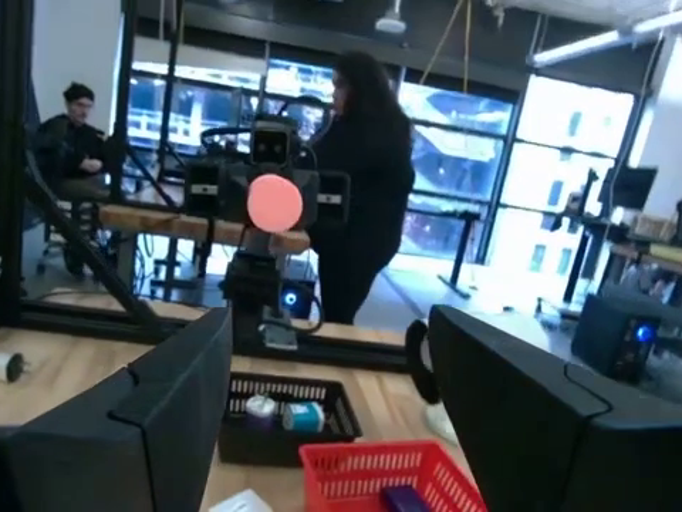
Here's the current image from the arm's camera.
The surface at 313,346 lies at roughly 0.76 metres from the camera.
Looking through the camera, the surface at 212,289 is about 3.05 metres away.
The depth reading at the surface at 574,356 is 3.34 metres.
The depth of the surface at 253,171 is 0.53 metres.
